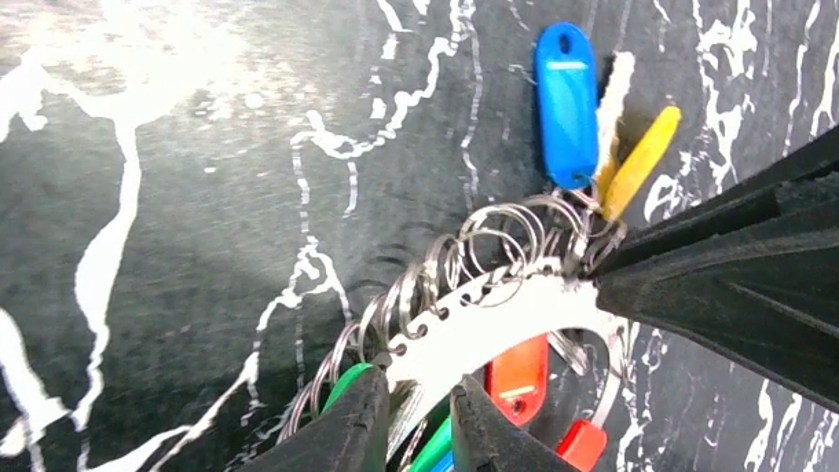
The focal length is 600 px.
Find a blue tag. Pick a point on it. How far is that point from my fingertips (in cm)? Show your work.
Where the fingertips would meet: at (415, 385), depth ≈ 14.9 cm
Blue tag: at (563, 54), depth ≈ 17.3 cm
Ahead = object depth − fingertip depth = 17.3 − 14.9 = 2.4 cm
Right of the fingertips ≈ 4.3 cm
Down from the fingertips ≈ -9.4 cm
Straight-line distance = √(ahead² + right² + down²) = √(2.4² + 4.3² + (-9.4)²) = 10.6 cm
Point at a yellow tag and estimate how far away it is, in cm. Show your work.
Position in the image: (644, 157)
Edges: (603, 215), (678, 109)
Size in the image = √((678 − 603)² + (215 − 109)²) = 130 px
Real size ≈ 4.4 cm
Depth = focal length × real size ÷ size in the image = 600 × 4.4 ÷ 130 = 20.3 cm
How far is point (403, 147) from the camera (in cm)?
15.3
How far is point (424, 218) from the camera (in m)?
0.162
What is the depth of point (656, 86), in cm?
21.2
